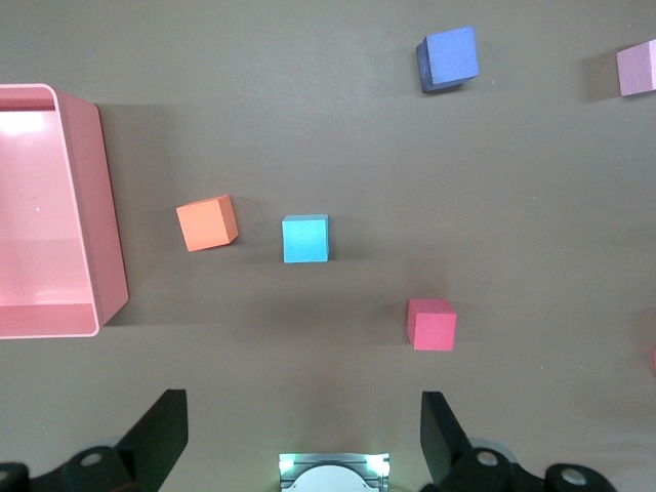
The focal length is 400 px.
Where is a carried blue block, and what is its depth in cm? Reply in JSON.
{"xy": [303, 231], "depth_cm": 54.0}
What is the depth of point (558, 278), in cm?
62.1
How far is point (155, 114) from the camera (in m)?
0.563
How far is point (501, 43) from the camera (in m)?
0.538
